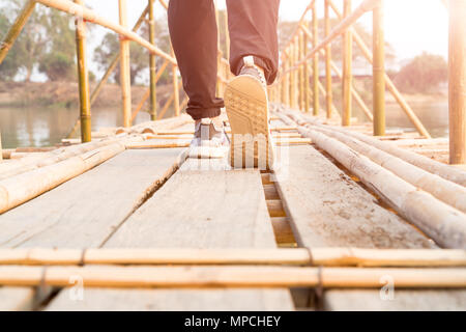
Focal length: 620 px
Work out how far the rolled pant cuff seen at (203, 112) is from the camera's viewpoint. In millimetres, please. The z-distance from the camera to the rolled pant cuff seen at (203, 112) is 1758 mm.
Give me the depth of the surface at (210, 260). In millimetres, please. The estimated depth of the surface at (210, 260) from the camera is 1035 mm.
Could you figure out which of the white sneaker seen at (209, 139) and the sneaker seen at (249, 118) is farther away? In this photo, of the white sneaker seen at (209, 139) and the sneaker seen at (249, 118), the more distant one is the white sneaker.
How far back from the lens is the surface at (187, 267) in millimetres? The surface at (187, 267) is at a depth of 1031 mm.
camera to the surface at (117, 263) distance pls
In millimetres, please. The surface at (117, 263) appears at a camera distance of 1041 mm.
From this vantage point, how far off is the surface at (421, 273) in millimetres? Measured from the camera, the surface at (421, 273) is 1004 mm away.
